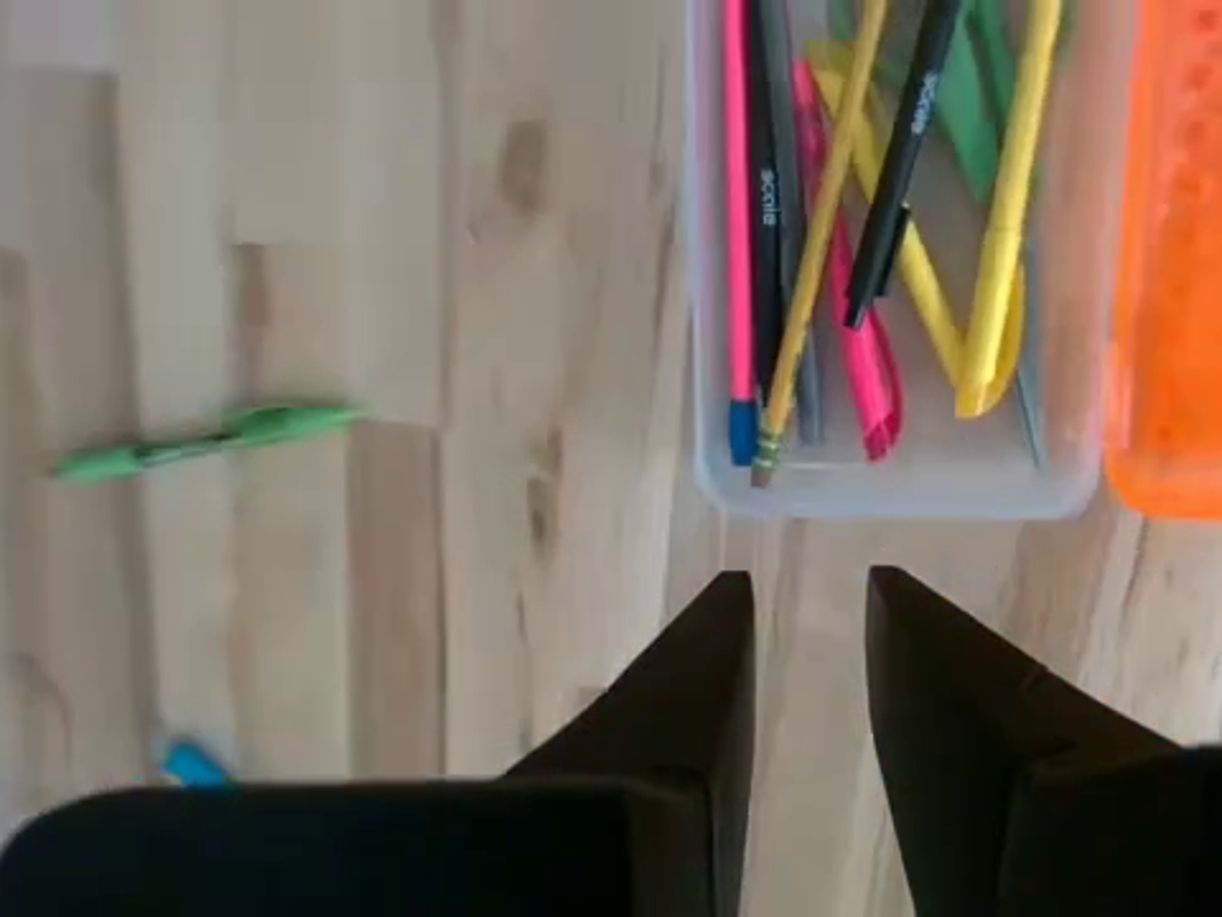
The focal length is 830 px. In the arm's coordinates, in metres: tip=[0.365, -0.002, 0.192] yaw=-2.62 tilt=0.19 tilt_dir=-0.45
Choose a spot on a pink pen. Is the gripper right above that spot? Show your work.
Pink pen: pixel (866, 345)
Where the gripper would land: (817, 402)
Offset right in the image ≈ 0.017 m
Offset up in the image ≈ 0.021 m
Image right, in the arm's axes = (cos(yaw), sin(yaw)) = (cos(-2.62), sin(-2.62)) = (-0.867, -0.498)
Image up, in the arm's axes = (-sin(yaw), cos(yaw)) = (0.498, -0.867)
Move = offset right × image right + offset up × image up = 0.017 × (-0.867, -0.498) + 0.021 × (0.498, -0.867) = (-0.004, -0.027) m
Goal = tip + move = (0.365, -0.002) + (-0.004, -0.027) = (0.361, -0.029) m
Distance to move = √((-0.004)² + (-0.027)²) = 0.027 m
Lined up (within 0.02 m)? 0.027 ≥ 0.02, so no
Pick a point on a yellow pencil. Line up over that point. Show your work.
Yellow pencil: pixel (866, 47)
Where the gripper would land: (817, 402)
Offset right in the image ≈ 0.014 m
Offset up in the image ≈ 0.118 m
Image right, in the arm's axes = (cos(yaw), sin(yaw)) = (cos(-2.62), sin(-2.62)) = (-0.867, -0.498)
Image up, in the arm's axes = (-sin(yaw), cos(yaw)) = (0.498, -0.867)
Move = offset right × image right + offset up × image up = 0.014 × (-0.867, -0.498) + 0.118 × (0.498, -0.867) = (0.047, -0.109) m
Goal = tip + move = (0.365, -0.002) + (0.047, -0.109) = (0.412, -0.111) m
Distance to move = √(0.047² + (-0.109)²) = 0.119 m
Already lined up (within 0.02 m)? 0.119 ≥ 0.02, so no
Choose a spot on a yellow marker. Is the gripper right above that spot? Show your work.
Yellow marker: pixel (1006, 220)
Where the gripper would land: (817, 402)
Offset right in the image ≈ 0.062 m
Offset up in the image ≈ 0.064 m
Image right, in the arm's axes = (cos(yaw), sin(yaw)) = (cos(-2.62), sin(-2.62)) = (-0.867, -0.498)
Image up, in the arm's axes = (-sin(yaw), cos(yaw)) = (0.498, -0.867)
Move = offset right × image right + offset up × image up = 0.062 × (-0.867, -0.498) + 0.064 × (0.498, -0.867) = (-0.022, -0.086) m
Goal = tip + move = (0.365, -0.002) + (-0.022, -0.086) = (0.343, -0.088) m
Distance to move = √((-0.022)² + (-0.086)²) = 0.089 m
Lined up (within 0.02 m)? 0.089 ≥ 0.02, so no
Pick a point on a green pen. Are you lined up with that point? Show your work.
Green pen: pixel (271, 424)
Where the gripper would land: (817, 402)
Offset right in the image ≈ -0.214 m
Offset up in the image ≈ -0.012 m
Image right, in the arm's axes = (cos(yaw), sin(yaw)) = (cos(-2.62), sin(-2.62)) = (-0.867, -0.498)
Image up, in the arm's axes = (-sin(yaw), cos(yaw)) = (0.498, -0.867)
Move = offset right × image right + offset up × image up = -0.214 × (-0.867, -0.498) + (-0.012) × (0.498, -0.867) = (0.180, 0.117) m
Goal = tip + move = (0.365, -0.002) + (0.180, 0.117) = (0.545, 0.115) m
Distance to move = √(0.180² + 0.117²) = 0.215 m
Lined up (within 0.02 m)? 0.215 ≥ 0.02, so no
